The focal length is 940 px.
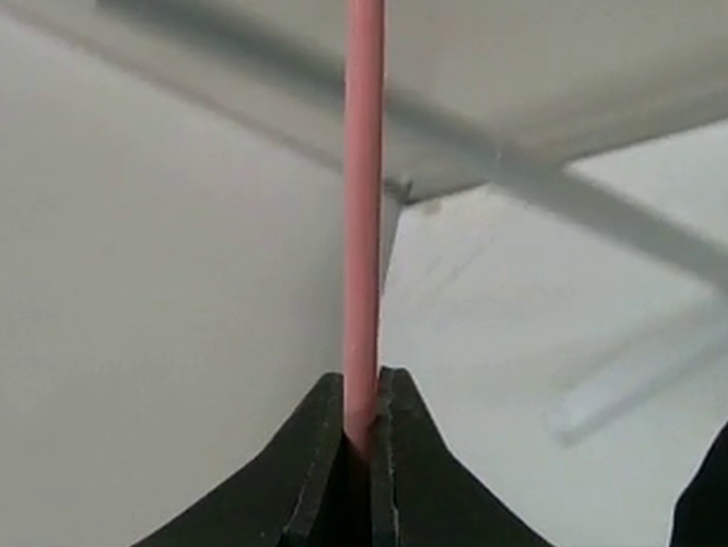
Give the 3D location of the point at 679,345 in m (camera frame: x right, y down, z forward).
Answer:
(0.205, 0.047, 0.598)

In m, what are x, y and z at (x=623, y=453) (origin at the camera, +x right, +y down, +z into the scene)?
(0.176, 0.123, 0.627)

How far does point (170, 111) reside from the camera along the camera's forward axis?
918 millimetres

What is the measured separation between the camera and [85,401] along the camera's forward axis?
84.8cm

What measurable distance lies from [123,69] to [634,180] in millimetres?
488

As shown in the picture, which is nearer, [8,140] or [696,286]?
[696,286]

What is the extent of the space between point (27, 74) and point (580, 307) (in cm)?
52.7

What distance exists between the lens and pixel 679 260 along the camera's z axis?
50.6 cm

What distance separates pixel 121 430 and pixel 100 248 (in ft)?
0.551

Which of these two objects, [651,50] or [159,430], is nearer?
[651,50]

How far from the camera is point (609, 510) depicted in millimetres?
621

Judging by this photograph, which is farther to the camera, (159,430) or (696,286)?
(159,430)

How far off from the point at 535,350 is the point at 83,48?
0.496 meters

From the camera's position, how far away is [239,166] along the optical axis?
3.139 feet

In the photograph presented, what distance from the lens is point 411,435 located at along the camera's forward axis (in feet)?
0.366

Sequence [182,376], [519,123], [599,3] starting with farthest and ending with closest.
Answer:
[182,376]
[519,123]
[599,3]

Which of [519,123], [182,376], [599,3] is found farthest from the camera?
[182,376]

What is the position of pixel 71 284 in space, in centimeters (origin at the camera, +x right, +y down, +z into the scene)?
(-26.3, 0.9, 84.9)

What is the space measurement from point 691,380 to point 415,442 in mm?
536

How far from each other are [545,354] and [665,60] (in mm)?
238

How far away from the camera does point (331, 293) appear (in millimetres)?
1007

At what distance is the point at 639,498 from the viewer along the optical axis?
0.604 metres

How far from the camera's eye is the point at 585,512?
638 millimetres
